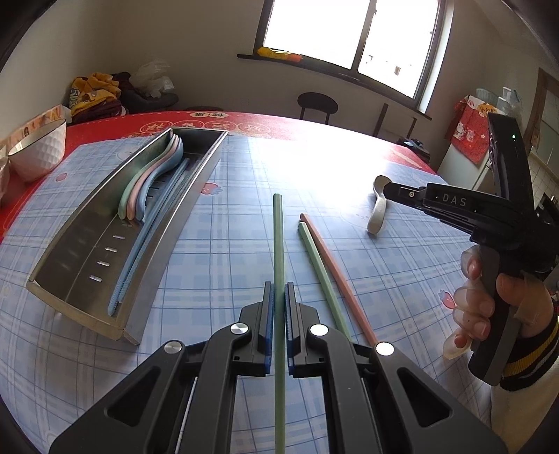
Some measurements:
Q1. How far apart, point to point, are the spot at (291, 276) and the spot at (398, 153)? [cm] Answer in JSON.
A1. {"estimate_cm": 61.6}

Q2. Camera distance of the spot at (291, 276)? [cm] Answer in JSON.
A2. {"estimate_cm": 17.1}

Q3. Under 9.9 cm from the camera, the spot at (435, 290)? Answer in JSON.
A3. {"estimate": false}

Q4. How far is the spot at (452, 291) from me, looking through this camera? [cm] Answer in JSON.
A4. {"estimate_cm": 18.8}

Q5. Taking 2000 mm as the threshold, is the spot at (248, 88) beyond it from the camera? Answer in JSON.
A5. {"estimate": false}

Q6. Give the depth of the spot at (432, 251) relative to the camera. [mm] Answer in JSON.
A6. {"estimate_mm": 235}

